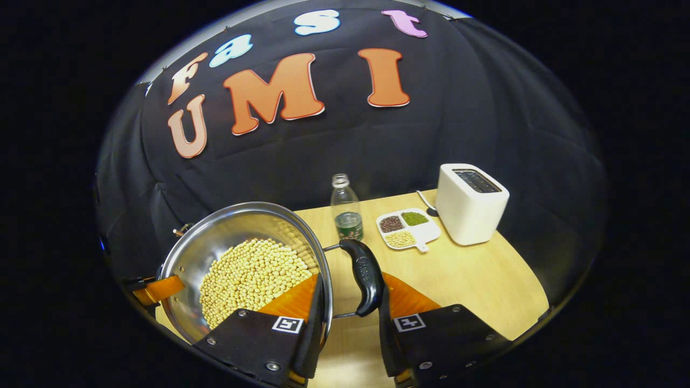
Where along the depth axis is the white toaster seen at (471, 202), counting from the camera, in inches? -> 11.4 inches.
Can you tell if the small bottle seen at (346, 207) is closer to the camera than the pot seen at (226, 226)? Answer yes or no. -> No.
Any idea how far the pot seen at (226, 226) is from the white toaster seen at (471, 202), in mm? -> 454 millimetres.
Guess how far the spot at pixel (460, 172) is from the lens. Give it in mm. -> 402 millimetres.
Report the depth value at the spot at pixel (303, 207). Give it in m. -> 0.717 metres.
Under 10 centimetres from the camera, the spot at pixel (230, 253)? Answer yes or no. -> No.
